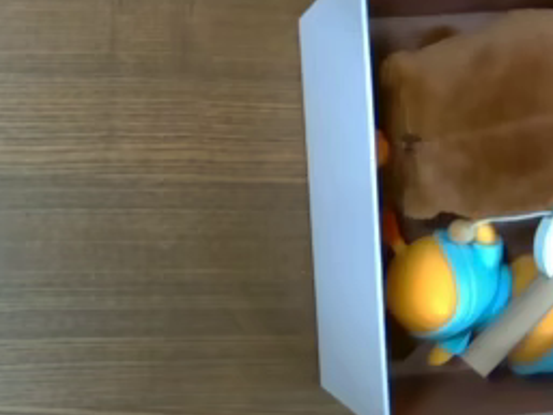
Determine whether pixel (448, 213) is positioned at a distance of less than 0.16 m from the camera. True or false?
false
Tell me the distance from the camera to pixel (33, 9). No need to be exact.
The distance from the camera to pixel (33, 9) is 0.34 m.
Say how far pixel (319, 276) is from pixel (199, 261). No need to be exact.
The real-world distance between pixel (319, 276) and pixel (199, 261) is approximately 0.06 m.
i need the depth for pixel (313, 272)
No need to be exact.
The range from the camera to pixel (313, 272) is 0.37 m.
Depth to pixel (199, 261), please. No need to be exact.
Pixel (199, 261) has a depth from the camera of 0.36 m.
